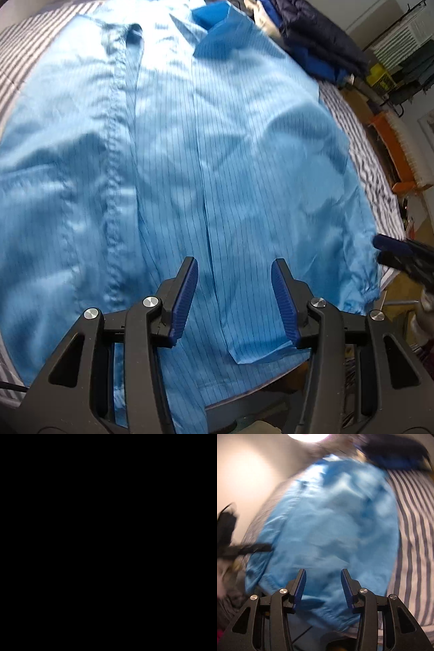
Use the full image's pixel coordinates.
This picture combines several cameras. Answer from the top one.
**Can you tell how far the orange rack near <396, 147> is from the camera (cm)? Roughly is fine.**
Approx. 111 centimeters

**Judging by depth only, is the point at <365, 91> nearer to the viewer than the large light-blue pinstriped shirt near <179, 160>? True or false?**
False

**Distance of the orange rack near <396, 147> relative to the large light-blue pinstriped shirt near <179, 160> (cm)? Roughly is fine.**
Approx. 179 centimeters

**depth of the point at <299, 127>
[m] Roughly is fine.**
Approx. 0.24 meters

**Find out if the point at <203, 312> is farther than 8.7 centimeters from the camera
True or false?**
True

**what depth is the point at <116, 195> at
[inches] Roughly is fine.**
Approx. 6 inches

